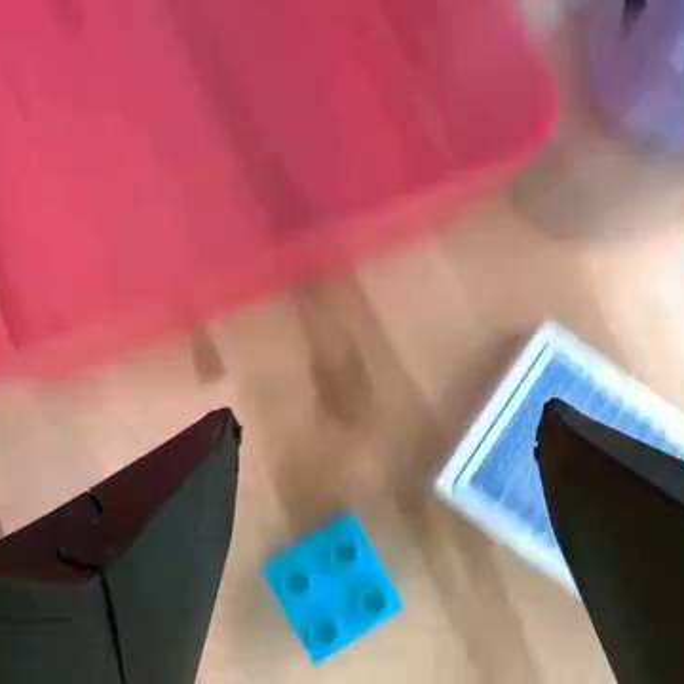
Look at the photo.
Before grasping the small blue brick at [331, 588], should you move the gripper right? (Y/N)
N
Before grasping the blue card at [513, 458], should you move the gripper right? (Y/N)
Y
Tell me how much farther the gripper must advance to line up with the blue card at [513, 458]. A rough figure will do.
7 cm
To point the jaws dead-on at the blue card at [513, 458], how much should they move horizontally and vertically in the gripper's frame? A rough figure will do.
right by 4 cm; down by 5 cm
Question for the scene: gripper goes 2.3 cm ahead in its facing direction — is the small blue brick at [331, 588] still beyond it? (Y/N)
Y
